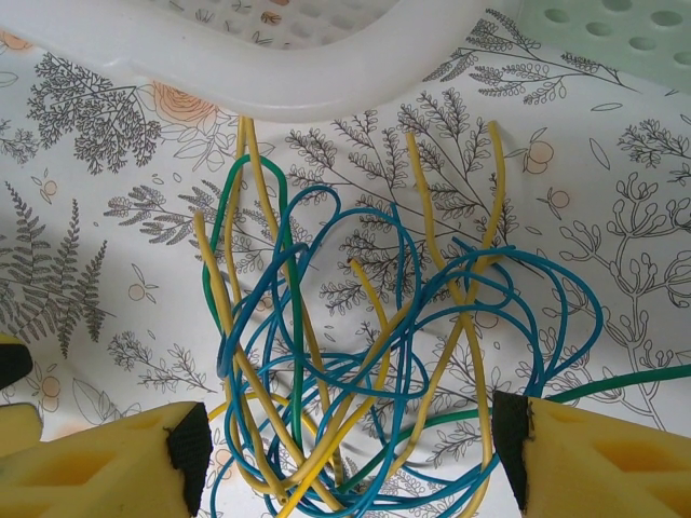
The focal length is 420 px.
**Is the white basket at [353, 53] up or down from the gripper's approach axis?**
It's up in the gripper's frame.

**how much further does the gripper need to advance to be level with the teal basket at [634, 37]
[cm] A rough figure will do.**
Around 9 cm forward.

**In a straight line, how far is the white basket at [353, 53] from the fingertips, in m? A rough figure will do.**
I'd put it at 0.07 m.

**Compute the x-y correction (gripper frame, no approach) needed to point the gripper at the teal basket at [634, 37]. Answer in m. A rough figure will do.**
You'd move 0.09 m to the right and 0.08 m up.

